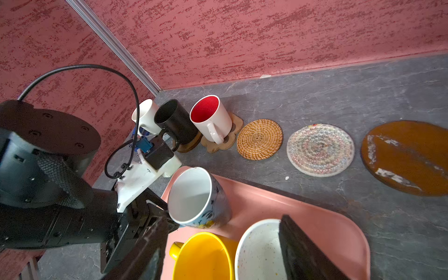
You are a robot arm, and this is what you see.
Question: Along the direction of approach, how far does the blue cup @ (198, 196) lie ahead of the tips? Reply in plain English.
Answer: The approach depth from the fingertips to the blue cup @ (198, 196) is about 14.6 centimeters.

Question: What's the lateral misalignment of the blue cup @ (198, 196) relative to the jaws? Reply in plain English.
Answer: The arm's lateral step to align the jaws with the blue cup @ (198, 196) is 3.7 centimeters to the left.

